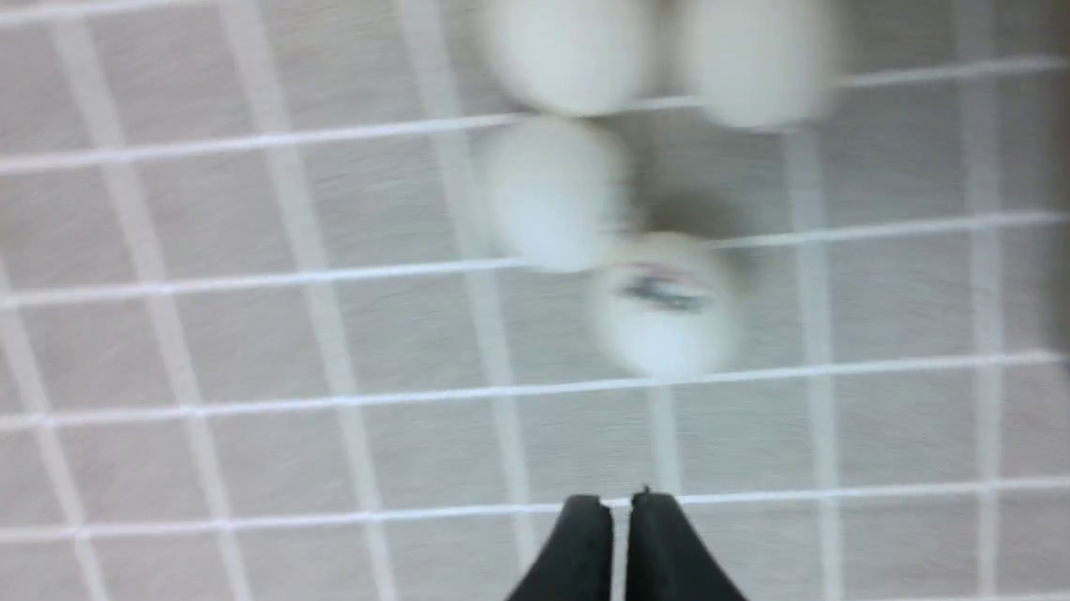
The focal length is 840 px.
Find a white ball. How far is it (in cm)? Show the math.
Pixel: (664, 292)
Endpoints: (660, 232), (671, 380)
Apparent span = √((671 − 660)² + (380 − 232)²) = 148 px
Actual span ≈ 3.8 cm
Distance from the camera = focal length × actual span / apparent span = 840 × 3.8 / 148 = 21.6 cm
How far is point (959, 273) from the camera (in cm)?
23.7
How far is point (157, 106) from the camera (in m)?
0.232
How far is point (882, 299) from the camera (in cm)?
24.0
